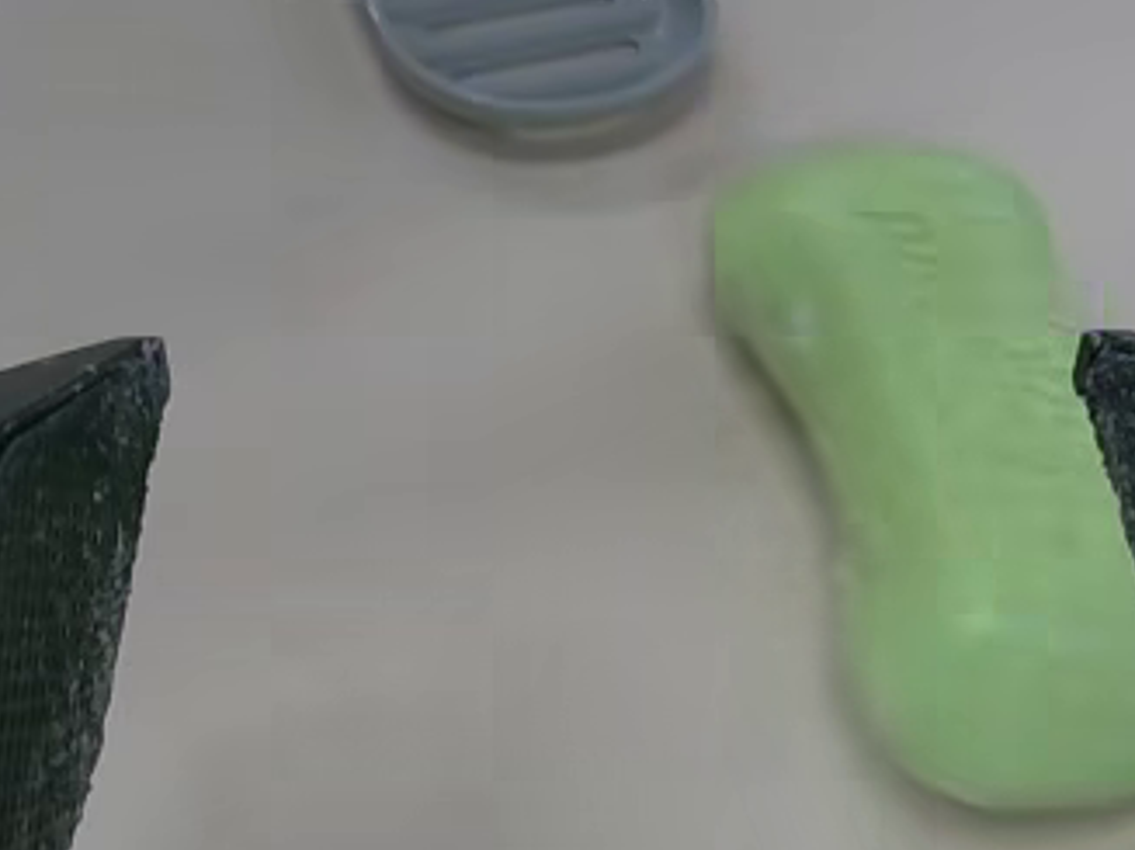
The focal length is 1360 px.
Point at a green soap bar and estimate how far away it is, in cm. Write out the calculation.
Pixel: (945, 470)
Edges: (852, 144), (1028, 815)
Size in pixels = √((1028 - 852)² + (815 - 144)²) = 694 px
True size ≈ 8.3 cm
Distance from the camera = focal length · true size / size in pixels = 1360 · 8.3 / 694 = 16.3 cm
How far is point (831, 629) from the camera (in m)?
0.157
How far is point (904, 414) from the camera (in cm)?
15.4
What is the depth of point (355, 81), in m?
0.213
